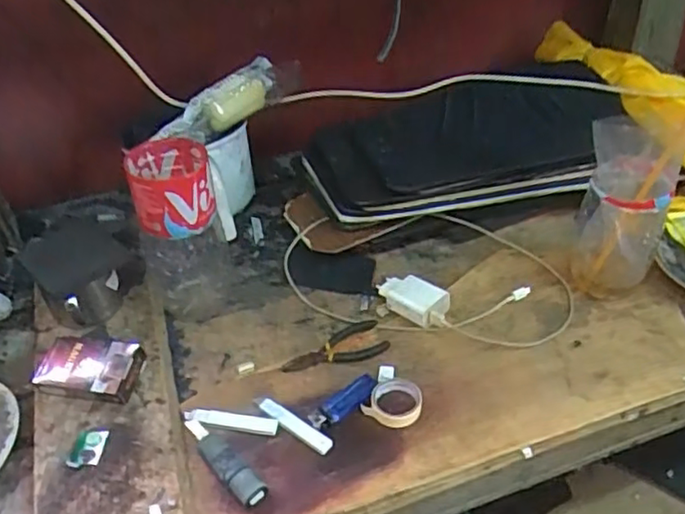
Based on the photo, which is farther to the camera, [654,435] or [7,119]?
[7,119]

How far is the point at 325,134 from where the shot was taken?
2.794 feet

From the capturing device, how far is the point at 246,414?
0.613m

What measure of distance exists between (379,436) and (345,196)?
28.1 cm

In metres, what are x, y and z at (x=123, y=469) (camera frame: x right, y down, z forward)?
(-0.196, 0.190, 0.564)

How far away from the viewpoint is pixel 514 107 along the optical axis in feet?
2.888

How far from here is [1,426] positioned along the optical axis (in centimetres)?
60.6

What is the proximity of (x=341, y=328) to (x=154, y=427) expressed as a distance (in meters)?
0.223

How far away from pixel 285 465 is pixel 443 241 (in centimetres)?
36.2

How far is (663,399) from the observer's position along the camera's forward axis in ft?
2.053

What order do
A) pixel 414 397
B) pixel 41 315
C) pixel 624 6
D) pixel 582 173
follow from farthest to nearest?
pixel 624 6
pixel 582 173
pixel 41 315
pixel 414 397

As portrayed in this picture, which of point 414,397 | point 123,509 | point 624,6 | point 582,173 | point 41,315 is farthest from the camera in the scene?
point 624,6

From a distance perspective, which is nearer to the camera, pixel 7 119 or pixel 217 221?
pixel 217 221

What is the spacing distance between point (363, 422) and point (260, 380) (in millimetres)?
118

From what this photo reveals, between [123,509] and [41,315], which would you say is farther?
[41,315]

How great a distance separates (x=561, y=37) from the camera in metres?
0.949

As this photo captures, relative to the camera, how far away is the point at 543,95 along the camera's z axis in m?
0.888

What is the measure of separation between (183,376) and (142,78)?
34.5cm

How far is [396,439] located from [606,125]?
38.9cm

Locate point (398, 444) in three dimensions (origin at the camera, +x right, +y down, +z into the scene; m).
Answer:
(0.053, 0.175, 0.591)

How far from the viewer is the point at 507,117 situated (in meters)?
0.884

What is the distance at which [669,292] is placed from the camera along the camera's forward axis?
72.3 cm

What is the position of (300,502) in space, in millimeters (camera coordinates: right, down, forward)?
(-36, 213, 548)
